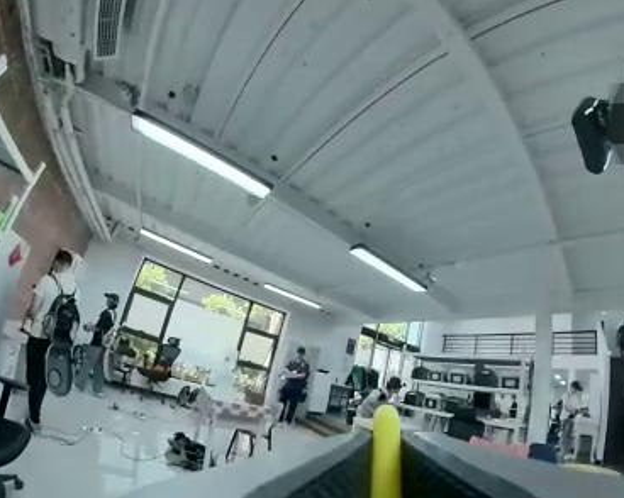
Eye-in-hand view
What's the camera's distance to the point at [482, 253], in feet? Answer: 8.2
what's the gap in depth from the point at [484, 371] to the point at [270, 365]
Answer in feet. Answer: 7.1
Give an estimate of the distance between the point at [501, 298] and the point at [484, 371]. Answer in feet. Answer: 4.0
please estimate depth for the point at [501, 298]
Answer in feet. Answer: 10.5
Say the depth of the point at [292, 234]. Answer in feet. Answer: 11.5
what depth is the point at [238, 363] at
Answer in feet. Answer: 15.8
